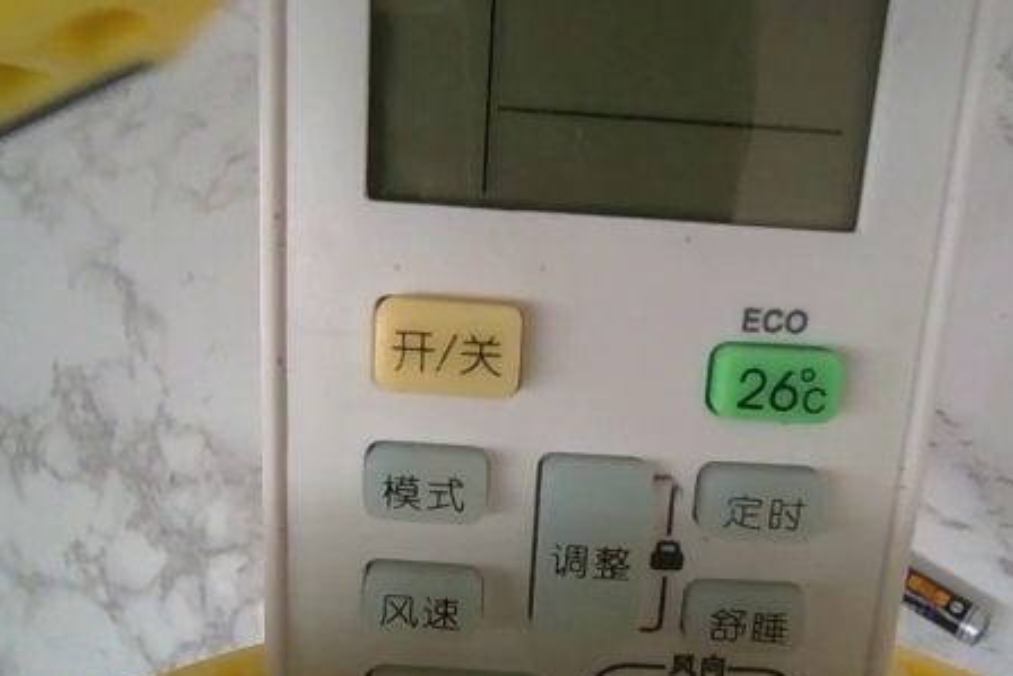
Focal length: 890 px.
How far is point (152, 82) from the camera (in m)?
0.490
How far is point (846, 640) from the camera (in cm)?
7.5
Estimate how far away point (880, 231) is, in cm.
6.9
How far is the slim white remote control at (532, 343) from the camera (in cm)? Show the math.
True span ≈ 5.3 cm
Opposite edges: (267, 343), (934, 343)
Apparent span = 934 - 267 = 667 px
Depth = focal length · true span / apparent span = 890 · 5.3 / 667 = 7.1 cm
